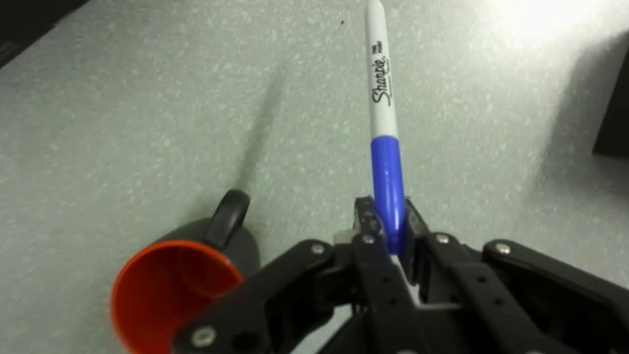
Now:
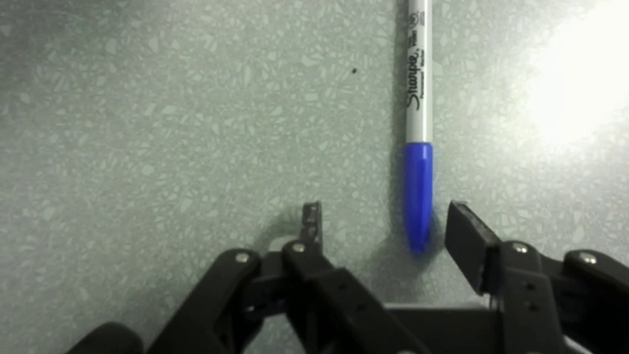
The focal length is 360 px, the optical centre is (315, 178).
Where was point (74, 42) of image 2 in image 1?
[157, 29]
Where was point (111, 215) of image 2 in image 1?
[204, 139]
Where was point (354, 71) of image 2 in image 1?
[342, 22]
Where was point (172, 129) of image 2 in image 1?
[232, 79]
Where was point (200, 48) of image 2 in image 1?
[240, 22]
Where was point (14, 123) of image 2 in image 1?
[131, 89]
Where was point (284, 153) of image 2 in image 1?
[305, 84]
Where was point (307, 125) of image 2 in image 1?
[317, 64]
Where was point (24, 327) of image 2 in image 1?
[168, 211]
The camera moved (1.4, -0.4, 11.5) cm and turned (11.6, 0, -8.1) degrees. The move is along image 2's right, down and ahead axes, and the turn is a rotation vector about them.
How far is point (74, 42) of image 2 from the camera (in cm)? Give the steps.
Match in image 1: (157, 29)
Lens distortion: small
Without the rotation = (157, 29) rotated by (-11.6, 0, 8.1) degrees = (183, 90)
Parallax in x = 183 − 74 = 109 px
Pixels from centre = 183 − 315 = -132 px
Depth = (focal length × move right − pixels from centre × move ahead) ÷ parallax = (360 × 1.4 − (-132) × 11.5) ÷ 109 = (504 − (-1518)) ÷ 109 = 2022 ÷ 109 = 18.6 cm
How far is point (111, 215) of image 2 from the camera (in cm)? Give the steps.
Match in image 1: (204, 139)
Lens distortion: small
Without the rotation = (204, 139) rotated by (-11.6, 0, 8.1) degrees = (206, 197)
Parallax in x = 206 − 111 = 95 px
Pixels from centre = 206 − 315 = -109 px
Depth = (focal length × move right − pixels from centre × move ahead) ÷ parallax = (360 × 1.4 − (-109) × 11.5) ÷ 95 = (504 − (-1253.5)) ÷ 95 = 1757.5 ÷ 95 = 18.5 cm
